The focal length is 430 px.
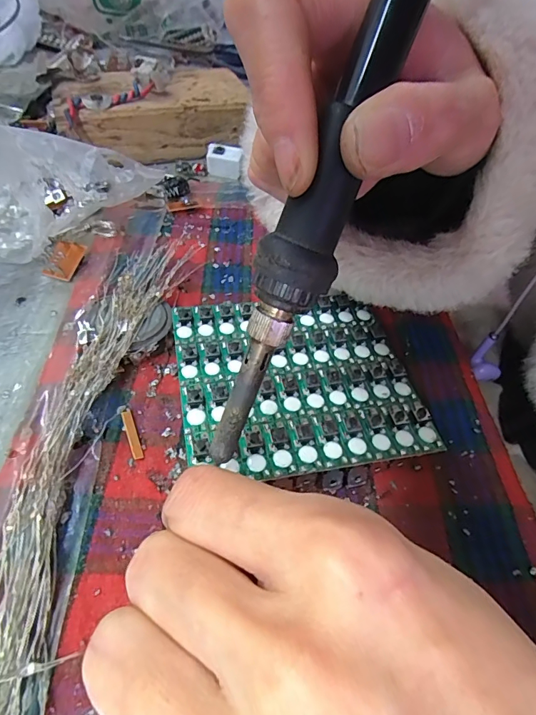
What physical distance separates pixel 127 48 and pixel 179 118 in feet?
0.833

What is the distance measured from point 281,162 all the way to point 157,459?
11.7 cm

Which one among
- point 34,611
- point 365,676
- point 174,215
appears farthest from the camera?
point 174,215

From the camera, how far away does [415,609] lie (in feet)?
0.230

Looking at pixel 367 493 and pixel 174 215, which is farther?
pixel 174 215

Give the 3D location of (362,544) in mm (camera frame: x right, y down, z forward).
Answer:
(15, 30, 73)

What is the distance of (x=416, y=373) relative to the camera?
8.13 inches

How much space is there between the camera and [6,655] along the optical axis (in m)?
0.122

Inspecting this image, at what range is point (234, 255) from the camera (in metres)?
0.254

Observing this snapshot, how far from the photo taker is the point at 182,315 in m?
0.192

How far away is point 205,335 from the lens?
0.193 meters

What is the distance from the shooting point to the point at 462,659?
0.068 metres

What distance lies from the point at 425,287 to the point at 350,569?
0.124 metres

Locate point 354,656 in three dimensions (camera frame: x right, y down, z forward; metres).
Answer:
(0.013, 0.044, 0.067)

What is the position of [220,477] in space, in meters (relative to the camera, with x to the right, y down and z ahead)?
(-0.011, 0.027, 0.100)

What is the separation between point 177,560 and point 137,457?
0.270 feet

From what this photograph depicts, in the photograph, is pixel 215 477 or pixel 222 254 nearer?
pixel 215 477

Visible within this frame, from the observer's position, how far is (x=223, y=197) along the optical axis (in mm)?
294

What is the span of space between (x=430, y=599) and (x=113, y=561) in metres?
0.109

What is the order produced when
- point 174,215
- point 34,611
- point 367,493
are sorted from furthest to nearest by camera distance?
point 174,215
point 367,493
point 34,611

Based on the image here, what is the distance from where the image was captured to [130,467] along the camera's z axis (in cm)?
16.5

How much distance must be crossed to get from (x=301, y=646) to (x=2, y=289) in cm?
22.8
